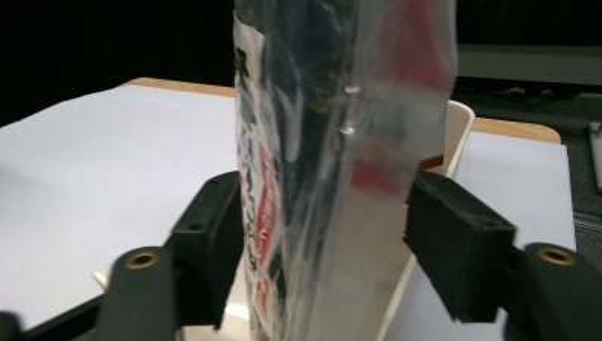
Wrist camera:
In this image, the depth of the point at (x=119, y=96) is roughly 60.3 cm.
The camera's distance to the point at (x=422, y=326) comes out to 21.4 cm.
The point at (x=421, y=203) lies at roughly 9.1 cm from the camera.
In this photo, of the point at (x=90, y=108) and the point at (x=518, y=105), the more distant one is the point at (x=518, y=105).
